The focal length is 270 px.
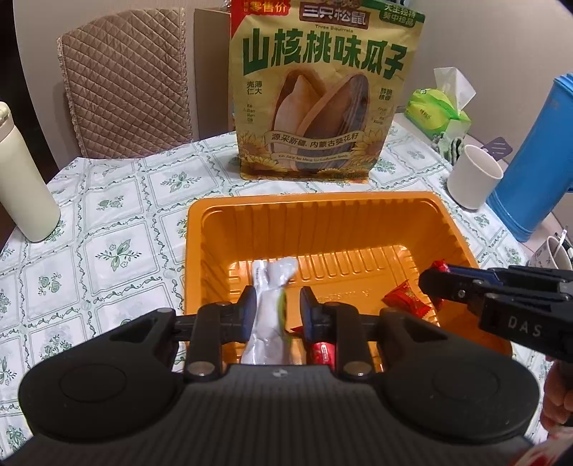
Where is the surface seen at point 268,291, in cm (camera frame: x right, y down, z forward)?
(-1.0, 5.7, 23.3)

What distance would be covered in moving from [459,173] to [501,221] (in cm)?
14.1

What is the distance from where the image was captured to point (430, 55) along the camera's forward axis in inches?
35.01

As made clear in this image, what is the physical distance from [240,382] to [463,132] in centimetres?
66.1

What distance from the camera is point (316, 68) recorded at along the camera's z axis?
0.23m

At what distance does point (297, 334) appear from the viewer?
22.1 cm

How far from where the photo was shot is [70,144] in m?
0.88

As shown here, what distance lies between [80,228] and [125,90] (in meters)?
0.68

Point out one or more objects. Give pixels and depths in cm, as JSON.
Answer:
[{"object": "silver packet", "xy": [266, 315], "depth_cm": 21.8}]

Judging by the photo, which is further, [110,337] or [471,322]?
[471,322]

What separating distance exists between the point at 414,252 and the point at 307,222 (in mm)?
148

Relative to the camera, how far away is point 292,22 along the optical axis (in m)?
0.19

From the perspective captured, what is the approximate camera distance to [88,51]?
0.53 meters

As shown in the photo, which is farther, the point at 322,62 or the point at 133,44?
the point at 133,44

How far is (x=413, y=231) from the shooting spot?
29.4 cm

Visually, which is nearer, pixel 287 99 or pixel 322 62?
pixel 322 62

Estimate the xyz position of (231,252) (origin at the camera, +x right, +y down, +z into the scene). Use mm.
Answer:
(-48, 25, 265)

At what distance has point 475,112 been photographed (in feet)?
2.72
